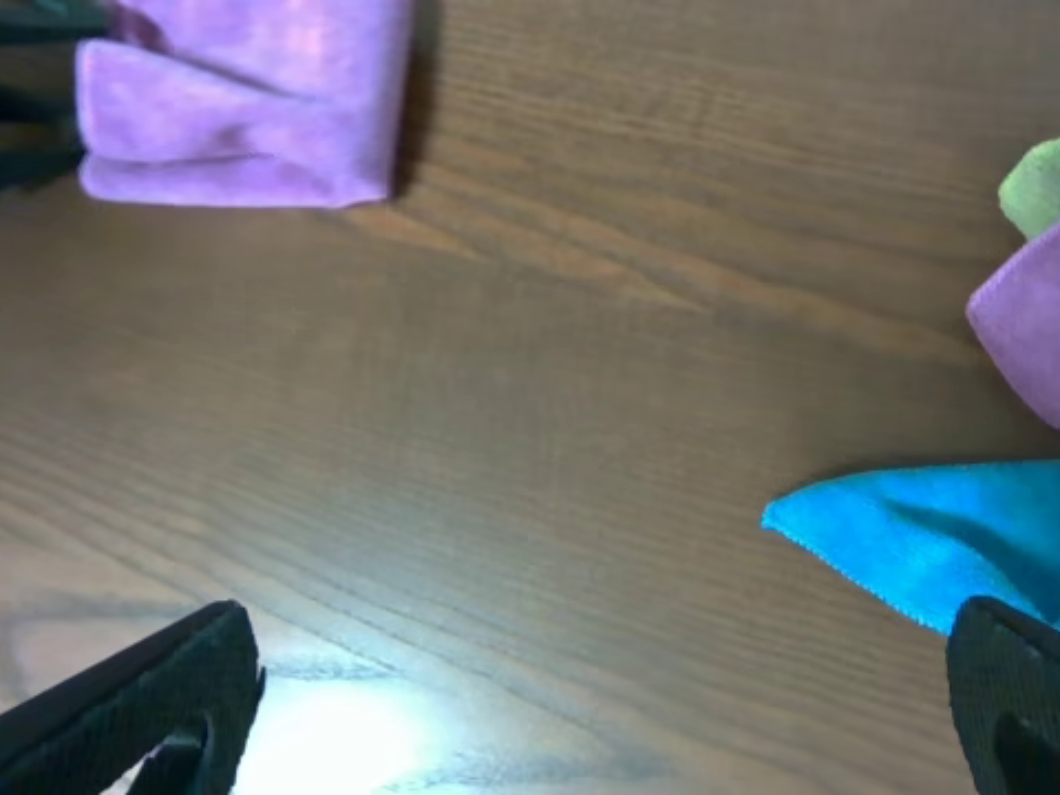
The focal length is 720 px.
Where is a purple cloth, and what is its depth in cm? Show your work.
Pixel: (237, 89)
Opposite edges: (78, 103), (400, 103)
Size in pixels = 400 - 78 = 322 px
Actual size ≈ 14.7 cm
Distance from the camera = focal length × actual size / size in pixels = 720 × 14.7 / 322 = 32.9 cm
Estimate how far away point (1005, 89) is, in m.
0.324
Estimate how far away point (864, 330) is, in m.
0.302
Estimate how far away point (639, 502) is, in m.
0.294
